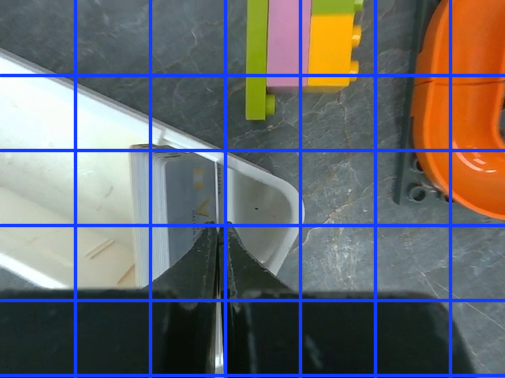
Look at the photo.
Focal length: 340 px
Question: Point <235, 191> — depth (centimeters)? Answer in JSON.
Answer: {"estimate_cm": 20.5}

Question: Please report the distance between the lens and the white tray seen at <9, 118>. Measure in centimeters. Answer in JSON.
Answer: {"estimate_cm": 20.4}

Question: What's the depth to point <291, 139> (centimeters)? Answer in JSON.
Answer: {"estimate_cm": 20.1}

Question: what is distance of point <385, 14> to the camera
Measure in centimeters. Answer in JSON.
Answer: {"estimate_cm": 18.7}

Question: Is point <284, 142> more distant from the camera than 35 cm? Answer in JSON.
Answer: {"estimate": false}

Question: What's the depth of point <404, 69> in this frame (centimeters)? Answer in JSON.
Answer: {"estimate_cm": 19.1}

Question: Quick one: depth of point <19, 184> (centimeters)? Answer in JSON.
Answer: {"estimate_cm": 21.0}

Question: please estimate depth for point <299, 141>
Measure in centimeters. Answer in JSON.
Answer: {"estimate_cm": 20.0}

